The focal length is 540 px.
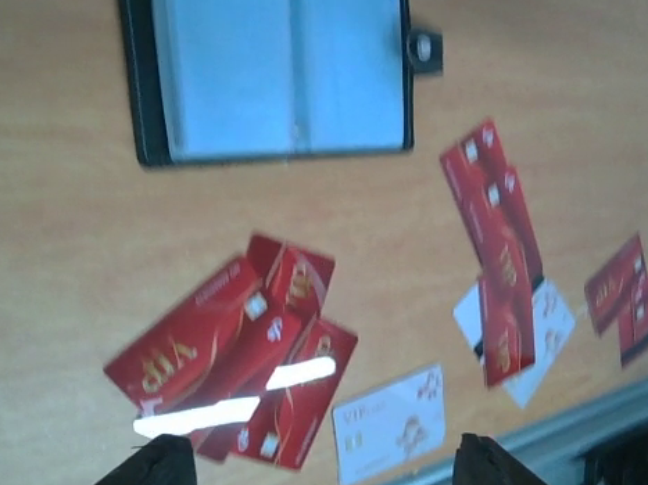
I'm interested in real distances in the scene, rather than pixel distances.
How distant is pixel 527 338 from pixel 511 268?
60 millimetres

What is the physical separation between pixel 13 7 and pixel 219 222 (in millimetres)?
119

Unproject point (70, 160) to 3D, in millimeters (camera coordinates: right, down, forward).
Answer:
(-106, -34, 226)

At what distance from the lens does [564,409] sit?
17.24 inches

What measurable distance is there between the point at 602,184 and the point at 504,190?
0.385 ft

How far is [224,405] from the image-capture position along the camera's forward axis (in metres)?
0.27

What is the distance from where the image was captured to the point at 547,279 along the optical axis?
40.7 cm

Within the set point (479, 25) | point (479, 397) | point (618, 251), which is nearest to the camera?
point (479, 25)

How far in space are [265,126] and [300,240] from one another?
0.06 metres

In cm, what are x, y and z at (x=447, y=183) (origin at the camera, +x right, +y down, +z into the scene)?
(7.7, -3.6, 34.2)

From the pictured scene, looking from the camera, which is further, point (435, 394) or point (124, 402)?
point (435, 394)

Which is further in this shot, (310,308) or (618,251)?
(618,251)

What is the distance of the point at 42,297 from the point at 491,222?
27.4 cm

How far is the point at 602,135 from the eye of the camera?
425 mm

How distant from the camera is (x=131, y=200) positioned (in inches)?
9.48

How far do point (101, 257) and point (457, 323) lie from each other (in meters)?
0.23

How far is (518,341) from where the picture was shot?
0.40 meters

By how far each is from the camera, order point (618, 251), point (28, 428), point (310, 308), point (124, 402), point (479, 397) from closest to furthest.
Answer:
point (28, 428) → point (124, 402) → point (310, 308) → point (479, 397) → point (618, 251)

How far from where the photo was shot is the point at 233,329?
0.27 metres

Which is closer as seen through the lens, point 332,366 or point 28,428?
point 28,428

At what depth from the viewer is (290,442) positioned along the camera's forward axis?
29.7 centimetres

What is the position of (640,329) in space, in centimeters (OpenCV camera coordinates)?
(28.8, 7.9, 48.8)

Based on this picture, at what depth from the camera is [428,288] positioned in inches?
13.47
